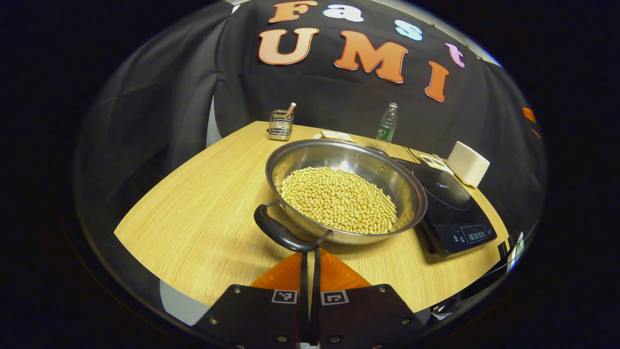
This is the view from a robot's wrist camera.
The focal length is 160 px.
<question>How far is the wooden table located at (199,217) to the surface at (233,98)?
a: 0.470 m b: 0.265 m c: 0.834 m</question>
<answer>c</answer>
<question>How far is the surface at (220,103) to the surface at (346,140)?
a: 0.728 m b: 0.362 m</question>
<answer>a</answer>
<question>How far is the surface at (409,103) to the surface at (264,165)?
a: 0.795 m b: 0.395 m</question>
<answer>a</answer>
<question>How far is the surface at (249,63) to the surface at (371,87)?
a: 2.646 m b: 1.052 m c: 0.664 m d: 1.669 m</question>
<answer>c</answer>
